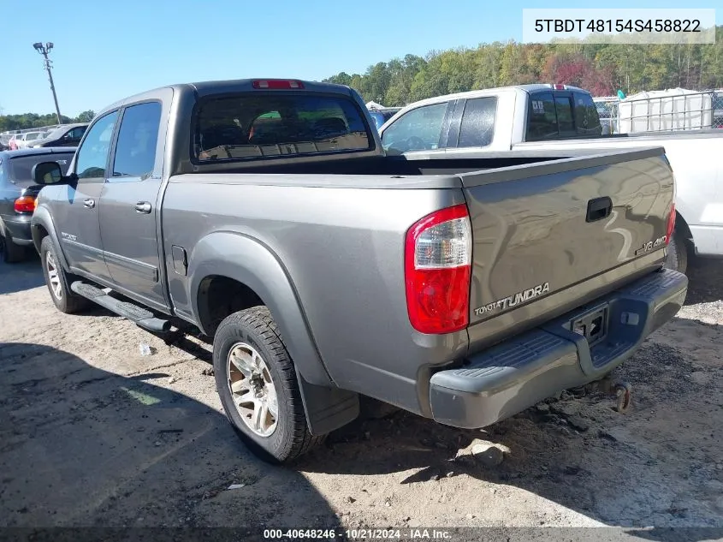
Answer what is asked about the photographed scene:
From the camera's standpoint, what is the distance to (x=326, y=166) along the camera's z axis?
13.9 feet

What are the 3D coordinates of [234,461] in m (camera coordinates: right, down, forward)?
(-0.70, 1.04, 3.25)

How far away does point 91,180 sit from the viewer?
4.58 m

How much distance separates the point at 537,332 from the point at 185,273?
197 cm

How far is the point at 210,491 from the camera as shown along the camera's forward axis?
2996 millimetres

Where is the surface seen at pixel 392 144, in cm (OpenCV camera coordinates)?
(38, -156, 736)

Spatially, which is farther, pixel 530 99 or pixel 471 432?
pixel 530 99

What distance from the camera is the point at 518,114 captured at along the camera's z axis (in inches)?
243

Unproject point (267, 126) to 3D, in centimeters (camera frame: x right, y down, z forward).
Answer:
(-63, -97, 399)

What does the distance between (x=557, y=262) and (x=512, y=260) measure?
1.11ft

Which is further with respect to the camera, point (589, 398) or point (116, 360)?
point (116, 360)

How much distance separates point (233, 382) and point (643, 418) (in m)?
2.37

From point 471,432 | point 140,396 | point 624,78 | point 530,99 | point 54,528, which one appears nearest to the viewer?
point 54,528

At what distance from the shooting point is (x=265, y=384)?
10.1 feet

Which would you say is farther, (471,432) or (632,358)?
(632,358)

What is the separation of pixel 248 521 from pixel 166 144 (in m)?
2.19

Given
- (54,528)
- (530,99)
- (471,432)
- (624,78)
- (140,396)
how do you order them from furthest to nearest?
(624,78) → (530,99) → (140,396) → (471,432) → (54,528)

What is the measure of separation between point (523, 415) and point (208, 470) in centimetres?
182

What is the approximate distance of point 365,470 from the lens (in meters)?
3.11

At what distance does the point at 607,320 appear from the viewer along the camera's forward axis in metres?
2.93

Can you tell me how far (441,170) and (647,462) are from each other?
222 centimetres

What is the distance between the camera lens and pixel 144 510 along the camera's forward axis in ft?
9.40

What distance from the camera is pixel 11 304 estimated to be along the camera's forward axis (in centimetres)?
662
